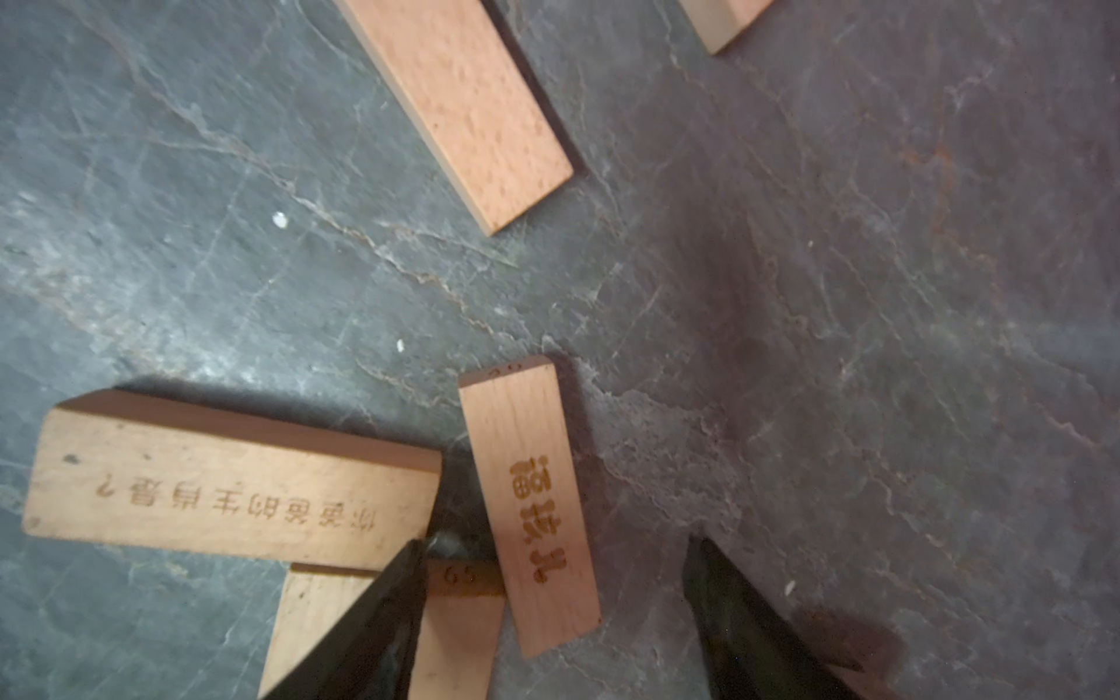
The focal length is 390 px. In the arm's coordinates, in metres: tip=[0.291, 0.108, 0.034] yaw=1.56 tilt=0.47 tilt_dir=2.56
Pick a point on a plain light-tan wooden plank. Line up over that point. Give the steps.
Plain light-tan wooden plank: at (153, 472)
Where the gripper would land: (544, 537)
Gap right in the image ≈ -0.086 m
Gap up in the image ≈ 0.025 m
Image right, in the arm's axes = (cos(yaw), sin(yaw)) = (cos(1.56), sin(1.56)) = (0.011, 1.000)
Image up, in the arm's axes = (-sin(yaw), cos(yaw)) = (-1.000, 0.011)
Move = gap right · image right + gap up · image up = -0.086 · (0.011, 1.000) + 0.025 · (-1.000, 0.011) = (-0.026, -0.086) m
Goal = tip + move = (0.291, 0.108) + (-0.026, -0.086) = (0.265, 0.022) m
Length of the move = √((-0.026)² + (-0.086)²) = 0.090 m
Lined up before the move (within 0.02 m)? 0.090 ≥ 0.02, so no
